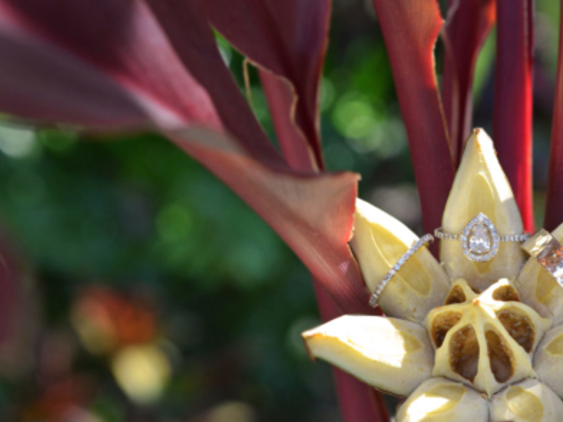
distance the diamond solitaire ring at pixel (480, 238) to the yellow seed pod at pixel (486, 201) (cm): 0.8
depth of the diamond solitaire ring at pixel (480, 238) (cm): 20.8
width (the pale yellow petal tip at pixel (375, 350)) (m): 0.013
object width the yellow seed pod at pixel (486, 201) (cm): 1.5
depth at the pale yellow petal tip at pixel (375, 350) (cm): 19.8
